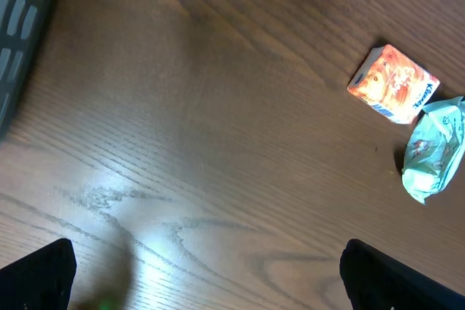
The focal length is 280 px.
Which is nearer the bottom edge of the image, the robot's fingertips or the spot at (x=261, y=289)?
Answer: The spot at (x=261, y=289) is closer to the bottom edge than the robot's fingertips.
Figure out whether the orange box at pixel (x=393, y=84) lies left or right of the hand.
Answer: Right, no doubt.
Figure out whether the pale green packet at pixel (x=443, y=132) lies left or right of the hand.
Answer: Right, no doubt.
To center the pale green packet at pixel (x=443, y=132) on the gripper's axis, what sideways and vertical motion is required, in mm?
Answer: Move 259mm to the right and 38mm down.
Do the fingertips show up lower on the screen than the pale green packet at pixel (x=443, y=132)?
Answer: Yes.
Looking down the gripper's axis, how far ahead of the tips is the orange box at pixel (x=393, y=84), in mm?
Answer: It's 213mm.
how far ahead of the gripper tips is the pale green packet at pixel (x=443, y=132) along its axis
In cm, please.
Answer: Estimated 21.4cm.
